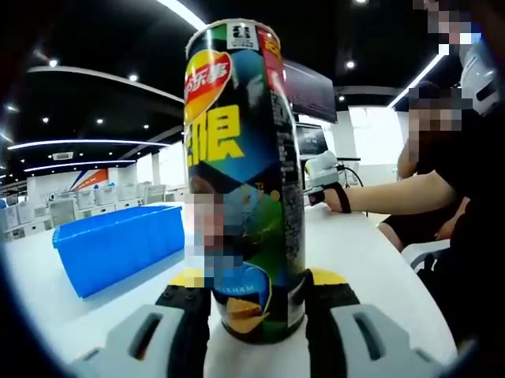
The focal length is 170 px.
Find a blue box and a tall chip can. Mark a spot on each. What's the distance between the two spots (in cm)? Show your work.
Blue box: at (129, 247), depth ≈ 15.9 cm
Tall chip can: at (245, 177), depth ≈ 6.3 cm
Offset across the image ≈ 18.2 cm
Depth offset = 15.9 - 6.3 = 9.6 cm
Total distance = √(offset across the image² + depth offset²) = √(18.2² + 9.6²) = 20.6 cm
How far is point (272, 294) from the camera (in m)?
0.07
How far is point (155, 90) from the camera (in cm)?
221.6
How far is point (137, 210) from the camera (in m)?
0.31
